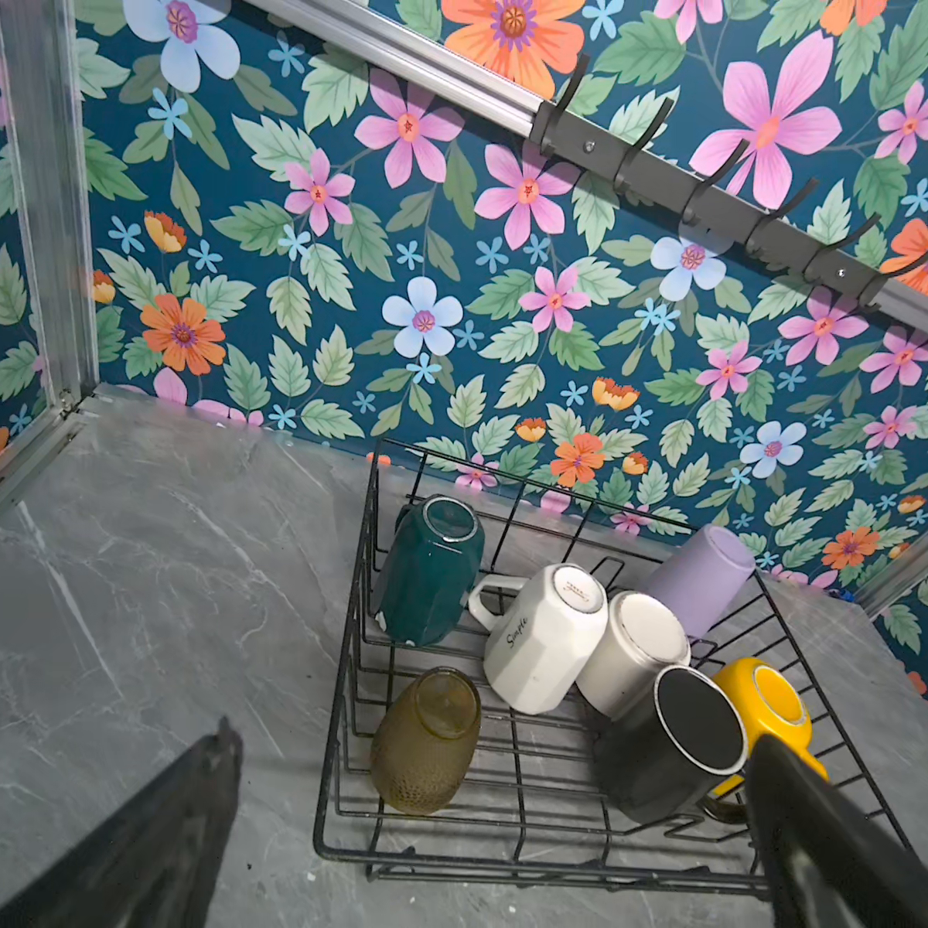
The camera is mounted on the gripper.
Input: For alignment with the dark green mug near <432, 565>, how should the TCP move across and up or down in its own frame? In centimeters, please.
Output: left: 4.4 and down: 16.1
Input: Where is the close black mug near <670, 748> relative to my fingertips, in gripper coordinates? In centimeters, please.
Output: right: 13.2, down: 24.9 and forward: 18.7
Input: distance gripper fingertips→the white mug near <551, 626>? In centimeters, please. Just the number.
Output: 32.3
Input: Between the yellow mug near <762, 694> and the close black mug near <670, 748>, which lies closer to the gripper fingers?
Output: close black mug
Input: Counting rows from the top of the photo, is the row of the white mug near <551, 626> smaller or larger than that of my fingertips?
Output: smaller
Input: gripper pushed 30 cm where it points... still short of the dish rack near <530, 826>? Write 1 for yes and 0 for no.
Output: 0
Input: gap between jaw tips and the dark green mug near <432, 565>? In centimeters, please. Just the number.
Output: 32.3
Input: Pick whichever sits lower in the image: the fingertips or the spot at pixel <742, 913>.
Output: the spot at pixel <742, 913>
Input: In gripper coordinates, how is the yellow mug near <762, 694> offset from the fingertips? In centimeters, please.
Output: right: 23.3, down: 26.6 and forward: 24.7
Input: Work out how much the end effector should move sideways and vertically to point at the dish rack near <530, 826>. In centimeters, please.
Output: right: 3.3 and down: 32.8
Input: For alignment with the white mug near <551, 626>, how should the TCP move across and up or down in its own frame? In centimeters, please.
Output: right: 4.9 and down: 19.7
